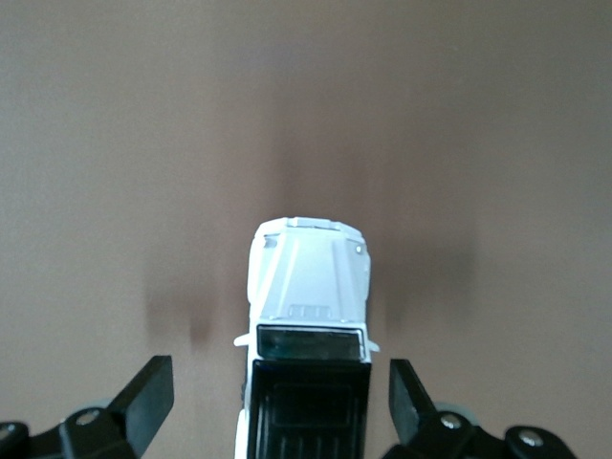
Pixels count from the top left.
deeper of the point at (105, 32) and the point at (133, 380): The point at (105, 32)
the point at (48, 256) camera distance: 171mm
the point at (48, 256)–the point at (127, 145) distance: 64mm
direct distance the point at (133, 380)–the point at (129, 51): 145mm
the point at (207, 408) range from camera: 180mm
